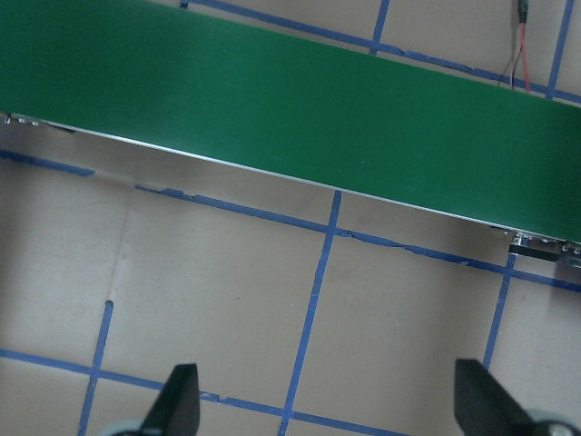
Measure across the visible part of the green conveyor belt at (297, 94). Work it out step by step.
Real span ≈ 14.6 cm
Edges: (279, 174), (310, 42)
Span in pixels = √((310 − 279)² + (174 − 42)²) = 136 px
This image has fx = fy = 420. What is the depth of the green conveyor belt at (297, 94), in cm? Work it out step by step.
Depth = focal length × real span / span in pixels = 420 × 14.6 / 136 = 45.1 cm
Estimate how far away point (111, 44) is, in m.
0.45
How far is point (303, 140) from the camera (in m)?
0.45
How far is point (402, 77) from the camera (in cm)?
45.8
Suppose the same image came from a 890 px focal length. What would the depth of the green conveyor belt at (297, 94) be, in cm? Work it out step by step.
Depth = focal length × real span / span in pixels = 890 × 14.6 / 136 = 95.5 cm
